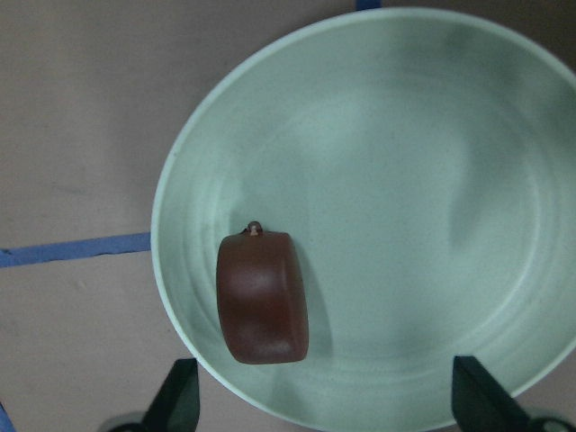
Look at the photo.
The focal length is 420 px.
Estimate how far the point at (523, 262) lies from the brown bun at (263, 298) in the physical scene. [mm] 124 mm
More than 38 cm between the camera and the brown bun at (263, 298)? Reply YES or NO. NO
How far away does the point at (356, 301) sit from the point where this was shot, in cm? 21.0 cm
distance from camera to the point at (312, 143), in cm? 18.1 cm
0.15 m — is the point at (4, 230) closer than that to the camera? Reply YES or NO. NO
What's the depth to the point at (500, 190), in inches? 7.3 in
